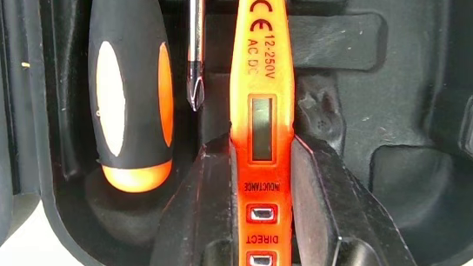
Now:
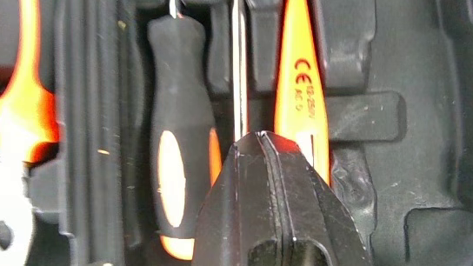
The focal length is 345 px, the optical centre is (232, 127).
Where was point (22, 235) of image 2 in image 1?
out of view
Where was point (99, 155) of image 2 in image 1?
[20, 68]
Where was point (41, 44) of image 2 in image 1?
out of view
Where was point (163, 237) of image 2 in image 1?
[104, 167]
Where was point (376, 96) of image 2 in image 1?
[356, 17]
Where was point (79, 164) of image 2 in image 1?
out of view
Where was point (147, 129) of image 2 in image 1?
[83, 40]
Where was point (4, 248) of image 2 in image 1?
out of view
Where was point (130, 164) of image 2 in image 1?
[62, 81]
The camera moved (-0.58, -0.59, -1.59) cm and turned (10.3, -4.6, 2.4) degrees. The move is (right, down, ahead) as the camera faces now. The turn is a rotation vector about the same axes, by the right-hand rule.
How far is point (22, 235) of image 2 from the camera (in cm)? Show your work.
In image 1: out of view, so can't triangulate
Depth by eye ≈ 11.7 cm
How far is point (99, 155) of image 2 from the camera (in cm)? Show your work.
In image 1: (20, 68)
Lens distortion: small
Without the rotation = (20, 68) rotated by (-10.3, 4.6, -2.4) degrees = (58, 140)
Parallax in x = 58 − 99 = -41 px
Pixels from centre = 58 − 232 = -174 px
Depth = (focal length × move right − pixels from centre × move ahead) ÷ parallax = (345 × (-0.58) − (-174) × (-1.59)) ÷ (-41) = (-200.1 − 276.66) ÷ (-41) = -476.76 ÷ (-41) = 11.6 cm
